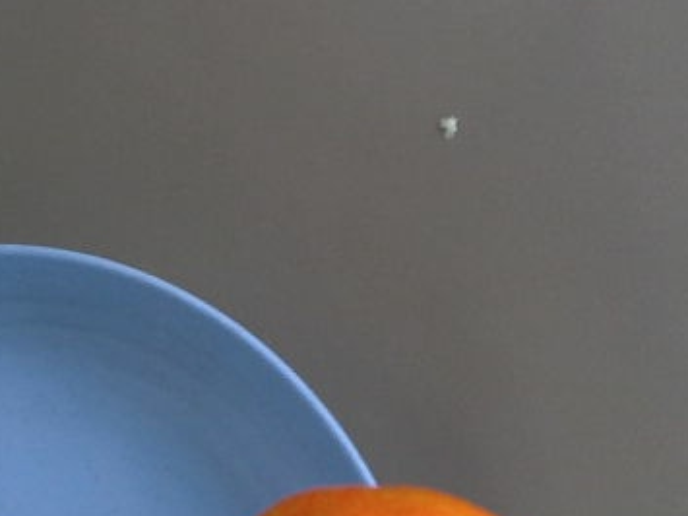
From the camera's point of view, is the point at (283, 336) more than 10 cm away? yes
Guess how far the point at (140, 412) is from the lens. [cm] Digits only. 24.9
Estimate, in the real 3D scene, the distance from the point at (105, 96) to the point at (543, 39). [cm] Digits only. 13.0
